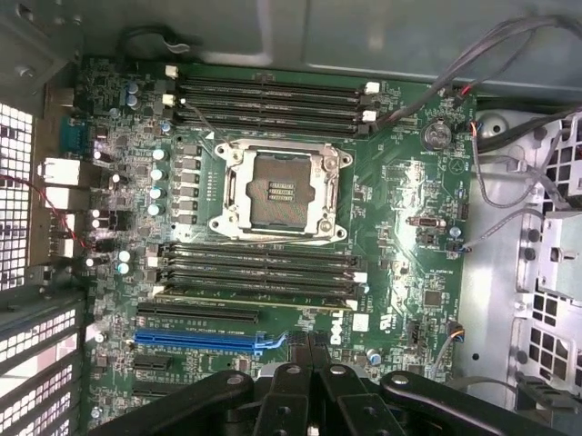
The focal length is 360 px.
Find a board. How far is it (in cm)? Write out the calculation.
Pixel: (395, 327)
Edge pixels: (114, 244), (462, 266)
Span in the image = sqrt((462 - 114)**2 + (266 - 244)**2) = 349 px
Actual span ~ 26.5 cm
Depth = focal length * actual span / span in the image = 360 * 26.5 / 349 = 27.3 cm
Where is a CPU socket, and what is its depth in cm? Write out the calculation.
Pixel: (282, 183)
Edge pixels: (225, 188), (337, 195)
Span in the image = sqrt((337 - 225)**2 + (195 - 188)**2) = 112 px
Actual span ~ 8.3 cm
Depth = focal length * actual span / span in the image = 360 * 8.3 / 112 = 26.7 cm
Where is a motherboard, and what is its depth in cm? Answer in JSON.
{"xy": [257, 213], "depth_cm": 26.7}
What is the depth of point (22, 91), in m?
0.212
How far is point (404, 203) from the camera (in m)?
0.271
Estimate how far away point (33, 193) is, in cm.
23.4
